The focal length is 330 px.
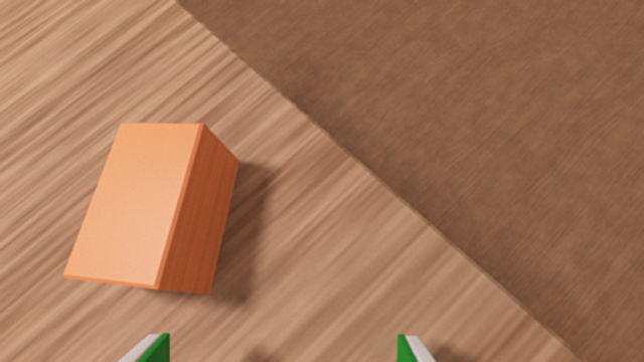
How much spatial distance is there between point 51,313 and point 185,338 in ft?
0.242

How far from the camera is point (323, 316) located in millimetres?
138

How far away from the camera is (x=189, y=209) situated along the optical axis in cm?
13.0

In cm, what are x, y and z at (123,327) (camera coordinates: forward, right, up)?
(15.1, -9.2, -6.8)

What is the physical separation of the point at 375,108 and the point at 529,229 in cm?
65.1

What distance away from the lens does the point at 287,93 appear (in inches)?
52.49

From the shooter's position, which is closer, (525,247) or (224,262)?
(224,262)

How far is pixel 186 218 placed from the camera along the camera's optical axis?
129 millimetres

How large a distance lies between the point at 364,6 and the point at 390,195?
1.510 m

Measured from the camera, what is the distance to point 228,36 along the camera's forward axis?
151.1cm

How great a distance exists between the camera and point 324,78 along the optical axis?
4.356 feet

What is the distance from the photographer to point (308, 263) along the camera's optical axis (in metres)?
0.147

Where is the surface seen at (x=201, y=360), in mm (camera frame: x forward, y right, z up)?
(140, -52, -77)

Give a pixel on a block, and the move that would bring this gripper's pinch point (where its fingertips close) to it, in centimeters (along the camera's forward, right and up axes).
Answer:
[157, 209], offset (1.5, -5.0, 4.8)

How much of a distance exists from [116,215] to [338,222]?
0.092 m

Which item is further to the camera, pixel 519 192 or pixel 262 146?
pixel 519 192

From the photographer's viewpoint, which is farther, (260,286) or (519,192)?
(519,192)

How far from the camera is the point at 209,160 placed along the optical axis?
143 mm
